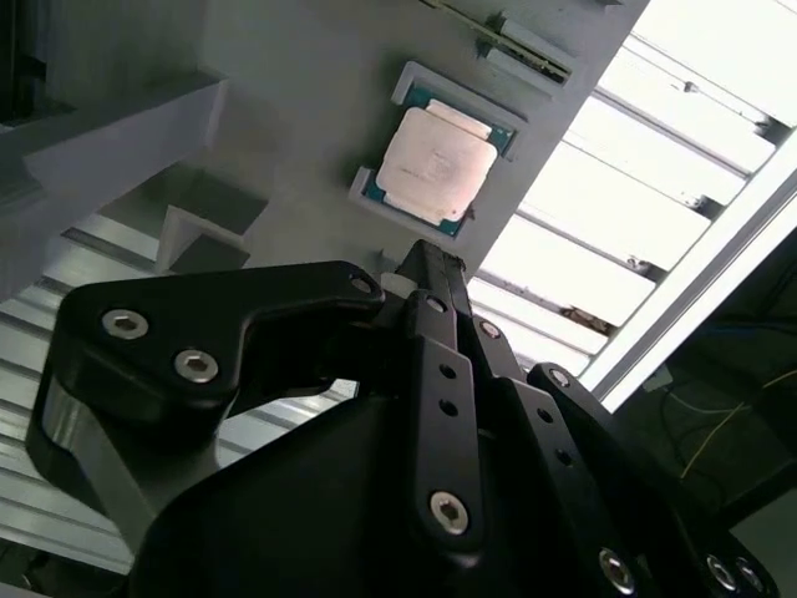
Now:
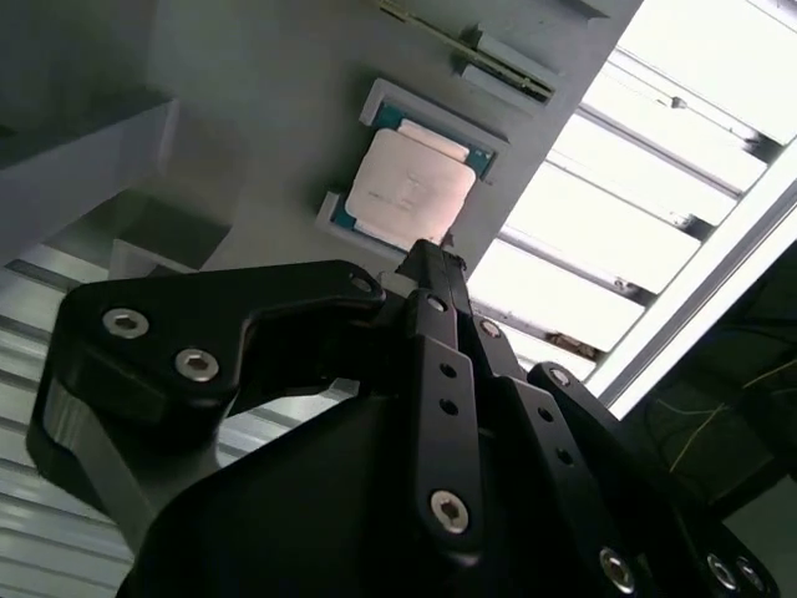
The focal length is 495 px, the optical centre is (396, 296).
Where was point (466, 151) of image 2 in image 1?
[488, 129]
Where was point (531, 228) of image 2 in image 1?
[546, 206]
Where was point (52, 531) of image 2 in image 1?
hidden
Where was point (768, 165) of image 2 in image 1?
[777, 147]
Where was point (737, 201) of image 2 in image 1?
[746, 181]
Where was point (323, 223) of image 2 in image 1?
[355, 196]
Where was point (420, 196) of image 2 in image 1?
[445, 171]
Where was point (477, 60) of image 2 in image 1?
[500, 44]
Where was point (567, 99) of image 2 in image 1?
[583, 80]
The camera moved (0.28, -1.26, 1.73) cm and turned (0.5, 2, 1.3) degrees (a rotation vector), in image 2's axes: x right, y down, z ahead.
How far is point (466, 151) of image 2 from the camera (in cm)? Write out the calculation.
In image 1: (488, 129)
Lens distortion: small
Without the rotation = (488, 129) rotated by (-0.5, -2, -1.3) degrees = (466, 133)
Parallax in y = 133 - 151 = -18 px
Pixels from centre = 133 - 296 = -163 px
Depth = (focal length × move down - pixels from centre × move ahead) / parallax = (495 × (-1.26) - (-163) × 1.73) / (-18) = (-623.7 - (-281.99)) / (-18) = -341.71 / (-18) = 19.0 cm
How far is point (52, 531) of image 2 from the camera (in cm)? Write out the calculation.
In image 1: hidden, so can't triangulate
Estimated depth ≈ 35.3 cm
